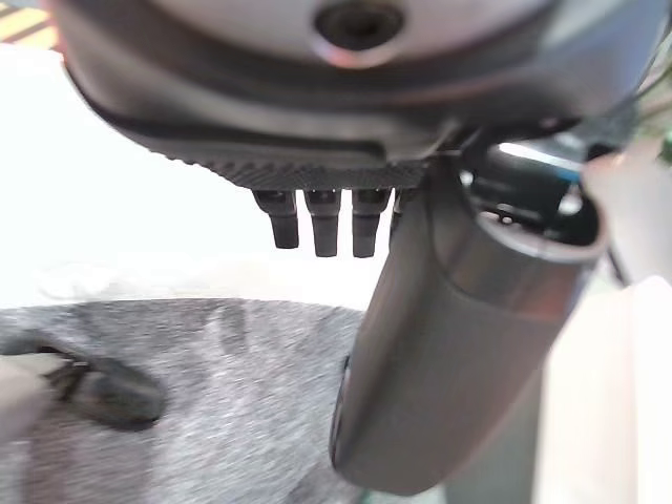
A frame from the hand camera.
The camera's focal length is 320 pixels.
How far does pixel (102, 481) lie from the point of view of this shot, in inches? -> Approx. 14.8in
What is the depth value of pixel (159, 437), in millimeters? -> Approx. 416mm
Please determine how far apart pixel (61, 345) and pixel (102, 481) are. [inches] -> Approx. 6.7in
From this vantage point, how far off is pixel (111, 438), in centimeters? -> Approx. 39.1cm
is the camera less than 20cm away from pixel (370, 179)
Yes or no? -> Yes
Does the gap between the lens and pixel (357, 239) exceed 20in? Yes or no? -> No
